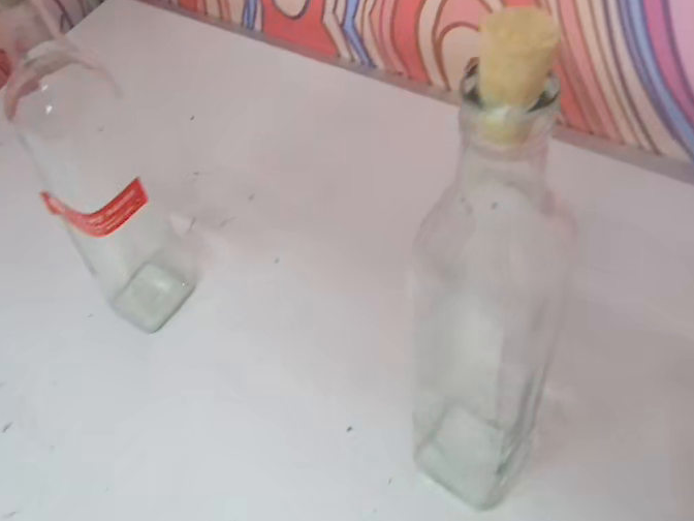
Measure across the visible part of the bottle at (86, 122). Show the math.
Real span ≈ 6.0 cm
Edges: (26, 150), (124, 106)
Span in the image = √((124 − 26)² + (150 − 106)²) = 107 px
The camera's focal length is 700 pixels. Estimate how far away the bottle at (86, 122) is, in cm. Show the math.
Depth = focal length × real span ÷ span in the image = 700 × 6.0 ÷ 107 = 39.3 cm
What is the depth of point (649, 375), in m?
0.424
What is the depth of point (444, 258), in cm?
27.5
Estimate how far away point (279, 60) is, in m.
0.687
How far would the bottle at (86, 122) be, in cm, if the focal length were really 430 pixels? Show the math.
Depth = focal length × real span ÷ span in the image = 430 × 6.0 ÷ 107 = 24.1 cm
